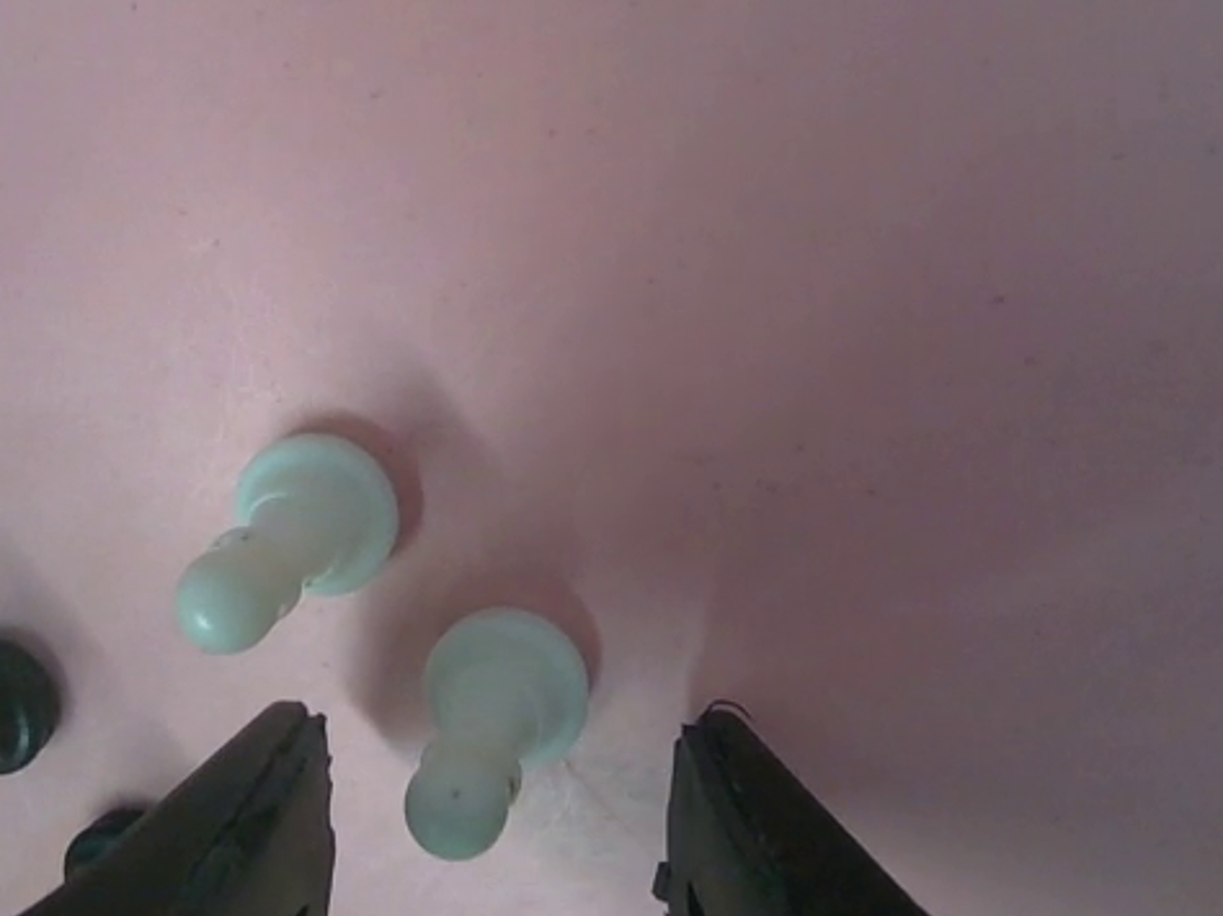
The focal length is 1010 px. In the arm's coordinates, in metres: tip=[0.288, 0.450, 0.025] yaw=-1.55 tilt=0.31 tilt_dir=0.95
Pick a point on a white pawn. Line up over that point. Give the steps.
White pawn: pixel (318, 512)
Going straight down, the gripper lands at: (510, 764)
Gap right in the image ≈ -0.017 m
Gap up in the image ≈ 0.024 m
Image right, in the arm's axes = (cos(yaw), sin(yaw)) = (cos(-1.55), sin(-1.55)) = (0.021, -1.000)
Image up, in the arm's axes = (-sin(yaw), cos(yaw)) = (1.000, 0.021)
Move = gap right × image right + gap up × image up = -0.017 × (0.021, -1.000) + 0.024 × (1.000, 0.021) = (0.024, 0.018) m
Goal = tip + move = (0.288, 0.450) + (0.024, 0.018) = (0.312, 0.468) m
Length of the move = √(0.024² + 0.018²) = 0.030 m
Lined up to begin with (within 0.02 m)? 0.030 ≥ 0.02, so no
